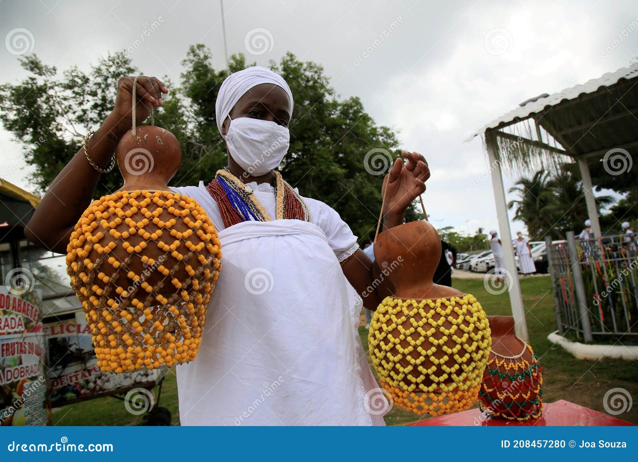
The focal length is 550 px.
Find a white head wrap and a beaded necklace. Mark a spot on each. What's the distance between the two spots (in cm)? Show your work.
White head wrap: pixel (243, 86), depth ≈ 117.0 cm
Beaded necklace: pixel (249, 206), depth ≈ 110.8 cm
Offset across the image ≈ 25.9 cm
Depth offset = 117.0 - 110.8 = 6.2 cm
Straight-line distance = √(offset across the image² + depth offset²) = √(25.9² + 6.2²) = 26.6 cm
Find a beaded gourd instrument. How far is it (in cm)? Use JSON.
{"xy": [145, 262], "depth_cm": 80.6}
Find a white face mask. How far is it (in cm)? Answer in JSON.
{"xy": [257, 144], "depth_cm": 115.6}
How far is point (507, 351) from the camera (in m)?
1.501
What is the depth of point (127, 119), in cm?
94.4
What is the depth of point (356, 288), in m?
1.182
